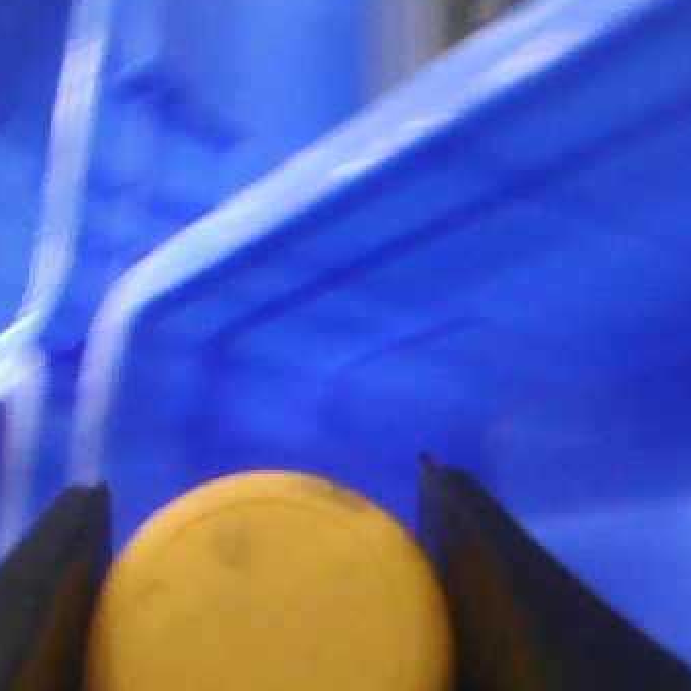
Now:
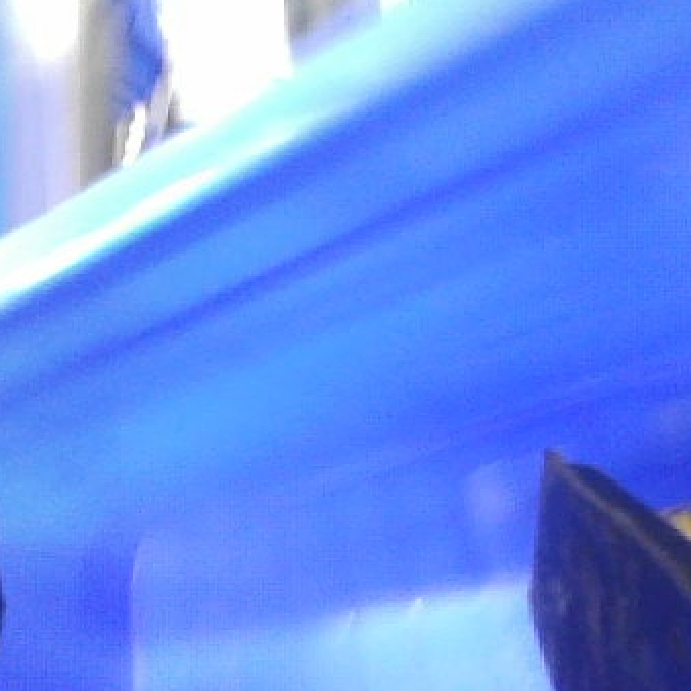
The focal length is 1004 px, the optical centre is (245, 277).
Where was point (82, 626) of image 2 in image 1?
hidden
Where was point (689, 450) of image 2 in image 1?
out of view
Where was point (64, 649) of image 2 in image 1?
hidden
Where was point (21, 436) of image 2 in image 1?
[396, 284]
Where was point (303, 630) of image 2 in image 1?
[673, 492]
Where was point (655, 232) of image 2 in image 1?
out of view
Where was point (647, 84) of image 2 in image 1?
out of view
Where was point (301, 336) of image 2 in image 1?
[690, 183]
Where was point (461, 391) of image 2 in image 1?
out of view
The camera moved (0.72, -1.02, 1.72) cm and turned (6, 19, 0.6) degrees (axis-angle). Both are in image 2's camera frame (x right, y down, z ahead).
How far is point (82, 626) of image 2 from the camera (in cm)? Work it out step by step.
Same point in image 1: hidden, so can't triangulate
Depth: about 34.3 cm
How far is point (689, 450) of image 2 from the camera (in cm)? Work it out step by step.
Same point in image 1: out of view, so can't triangulate
Depth: about 26.0 cm
